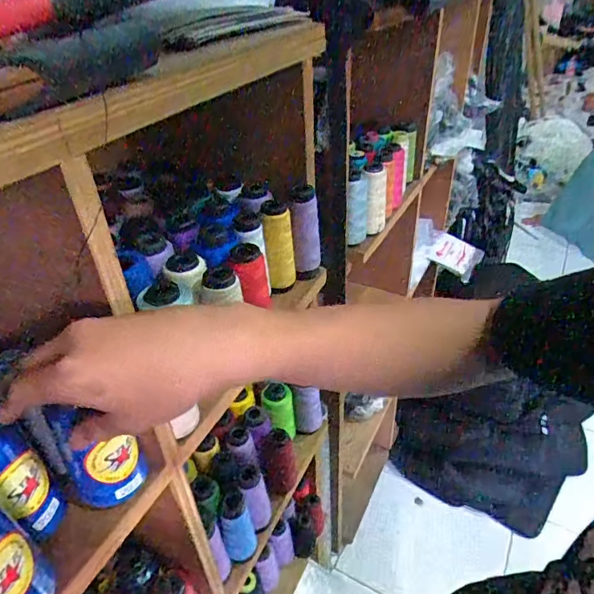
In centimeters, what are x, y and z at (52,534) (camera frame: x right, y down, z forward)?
(-17.6, 17.0, 33.6)

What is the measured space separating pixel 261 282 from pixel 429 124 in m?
0.79

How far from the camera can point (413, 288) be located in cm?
118.5

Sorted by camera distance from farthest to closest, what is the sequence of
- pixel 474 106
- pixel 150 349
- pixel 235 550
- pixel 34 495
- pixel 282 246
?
pixel 474 106 > pixel 235 550 > pixel 282 246 > pixel 34 495 > pixel 150 349

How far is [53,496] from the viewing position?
1.111ft

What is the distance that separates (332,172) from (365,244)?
6.18 inches

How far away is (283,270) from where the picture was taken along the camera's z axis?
573 millimetres

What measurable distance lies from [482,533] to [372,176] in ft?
3.72

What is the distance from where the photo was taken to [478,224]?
1.75 m

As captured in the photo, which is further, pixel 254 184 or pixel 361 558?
pixel 361 558

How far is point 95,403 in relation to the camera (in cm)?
24.6

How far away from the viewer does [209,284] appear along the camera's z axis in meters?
0.42

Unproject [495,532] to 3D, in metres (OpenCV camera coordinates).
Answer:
(0.565, 0.670, 1.330)

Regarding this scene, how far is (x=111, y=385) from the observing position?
244mm

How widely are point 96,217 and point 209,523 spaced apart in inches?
17.81

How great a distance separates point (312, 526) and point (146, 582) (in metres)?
0.46

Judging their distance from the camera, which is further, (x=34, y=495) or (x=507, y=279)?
(x=507, y=279)

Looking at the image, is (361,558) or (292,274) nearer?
(292,274)

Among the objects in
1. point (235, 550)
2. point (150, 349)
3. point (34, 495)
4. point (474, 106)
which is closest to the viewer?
point (150, 349)

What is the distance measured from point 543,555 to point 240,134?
4.567ft

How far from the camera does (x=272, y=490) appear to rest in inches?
28.40

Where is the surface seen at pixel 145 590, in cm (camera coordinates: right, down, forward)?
(-17.0, 33.0, 52.6)

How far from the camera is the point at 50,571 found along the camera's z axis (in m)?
0.33
